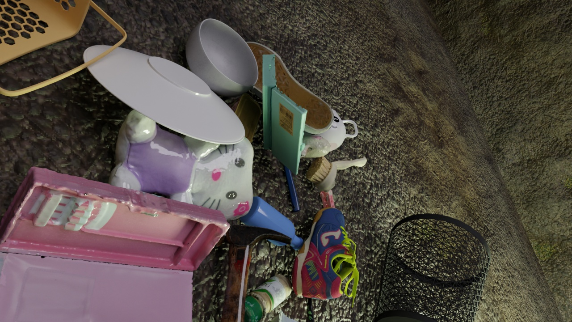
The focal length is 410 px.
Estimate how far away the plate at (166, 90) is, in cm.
55.1
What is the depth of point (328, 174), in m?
0.881
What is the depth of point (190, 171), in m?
0.509
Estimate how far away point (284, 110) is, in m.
0.657
